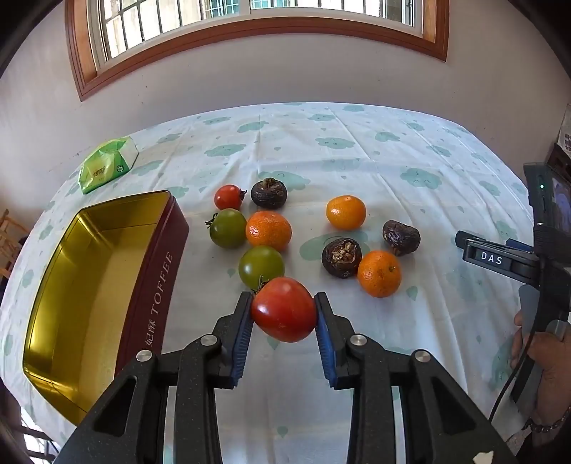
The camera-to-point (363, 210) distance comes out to 0.208 m.
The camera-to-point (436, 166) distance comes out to 0.298 m.
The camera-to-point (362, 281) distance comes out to 0.169 m.
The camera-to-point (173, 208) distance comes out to 0.194 m.
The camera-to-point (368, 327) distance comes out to 0.156 m.
